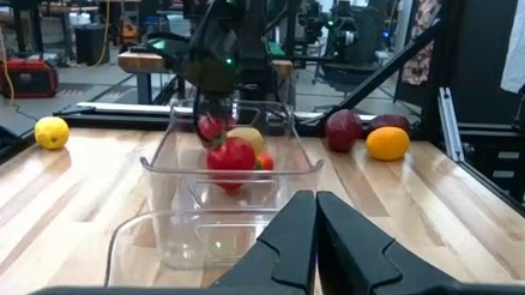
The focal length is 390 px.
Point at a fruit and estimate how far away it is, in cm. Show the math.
Location: (388, 140)
Endpoints: (366, 143), (409, 143)
Apparent span = 409 - 366 = 43 px
Physical span ≈ 7.4 cm
Depth = focal length × physical span / apparent span = 390 × 7.4 / 43 = 67.1 cm
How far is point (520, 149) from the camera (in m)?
0.811
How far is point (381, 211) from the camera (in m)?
0.502
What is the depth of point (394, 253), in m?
0.069
